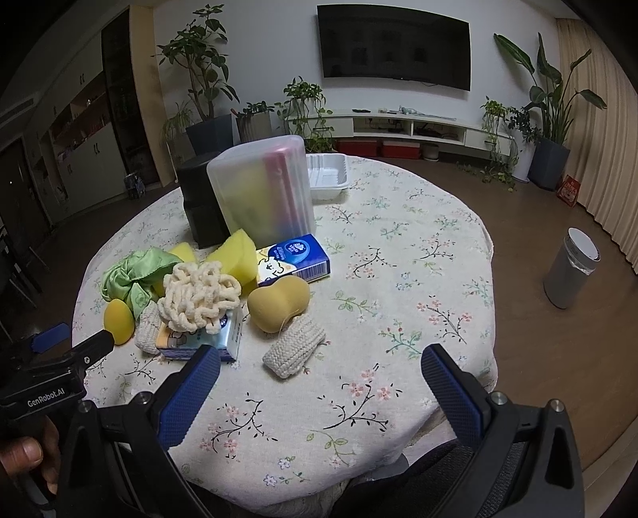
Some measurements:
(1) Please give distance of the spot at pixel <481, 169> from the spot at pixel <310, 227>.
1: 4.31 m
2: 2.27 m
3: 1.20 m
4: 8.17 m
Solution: 2: 2.27 m
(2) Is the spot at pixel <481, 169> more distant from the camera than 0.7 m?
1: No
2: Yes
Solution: 2: Yes
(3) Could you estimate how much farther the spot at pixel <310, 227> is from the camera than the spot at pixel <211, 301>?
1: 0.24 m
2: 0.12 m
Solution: 2: 0.12 m
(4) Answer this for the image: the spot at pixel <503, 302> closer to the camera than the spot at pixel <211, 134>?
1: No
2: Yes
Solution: 2: Yes
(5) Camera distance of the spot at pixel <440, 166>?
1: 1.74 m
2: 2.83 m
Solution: 1: 1.74 m
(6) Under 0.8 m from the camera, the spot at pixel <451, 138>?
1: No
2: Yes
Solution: 1: No
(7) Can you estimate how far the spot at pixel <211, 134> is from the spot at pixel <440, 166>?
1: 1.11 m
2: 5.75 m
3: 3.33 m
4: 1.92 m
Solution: 4: 1.92 m
